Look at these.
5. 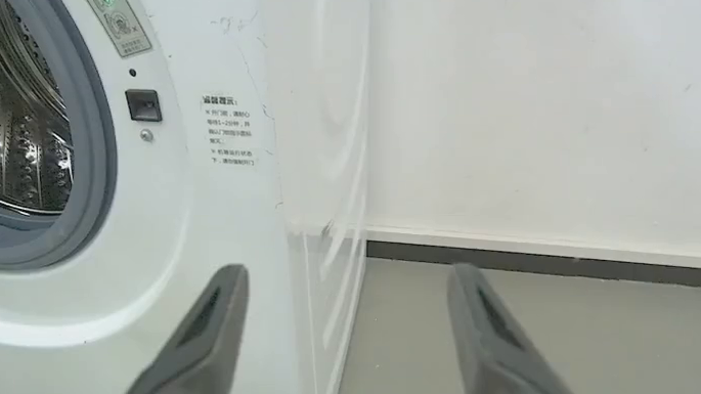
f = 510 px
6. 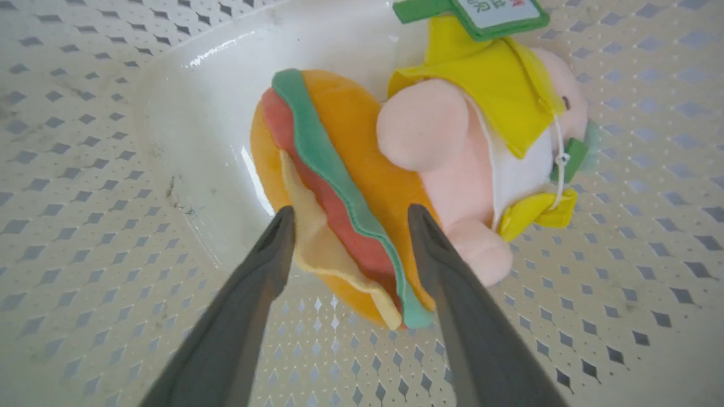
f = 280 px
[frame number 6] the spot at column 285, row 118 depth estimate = 11.7 centimetres
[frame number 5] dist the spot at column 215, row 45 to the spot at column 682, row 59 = 71.0 centimetres
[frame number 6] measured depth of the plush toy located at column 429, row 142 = 10.9 centimetres
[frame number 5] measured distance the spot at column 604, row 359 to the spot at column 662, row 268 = 23.5 centimetres
